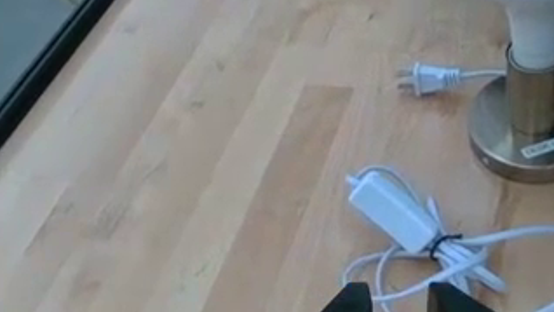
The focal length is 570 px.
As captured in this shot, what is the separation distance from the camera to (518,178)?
0.383m

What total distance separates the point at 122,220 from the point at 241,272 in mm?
128

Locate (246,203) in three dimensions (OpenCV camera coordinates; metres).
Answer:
(-0.023, 0.038, 0.454)

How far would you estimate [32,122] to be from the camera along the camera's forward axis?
61.3 cm

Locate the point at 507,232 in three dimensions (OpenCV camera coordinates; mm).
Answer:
(151, 50, 353)

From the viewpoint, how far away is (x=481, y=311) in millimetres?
87

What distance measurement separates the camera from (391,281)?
1.213 ft

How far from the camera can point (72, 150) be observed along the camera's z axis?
1.850 ft

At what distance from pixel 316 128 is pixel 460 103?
12.1 cm

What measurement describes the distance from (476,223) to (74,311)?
0.308m

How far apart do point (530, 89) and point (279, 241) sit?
0.675 feet

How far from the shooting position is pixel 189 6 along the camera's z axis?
66.1 centimetres

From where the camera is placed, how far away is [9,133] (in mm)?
613

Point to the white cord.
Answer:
[479, 248]

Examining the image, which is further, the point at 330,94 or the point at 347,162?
the point at 330,94

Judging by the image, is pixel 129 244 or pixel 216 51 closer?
pixel 129 244

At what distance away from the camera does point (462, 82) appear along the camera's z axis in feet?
1.512

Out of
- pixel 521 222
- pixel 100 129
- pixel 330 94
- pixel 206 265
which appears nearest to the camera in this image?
pixel 521 222
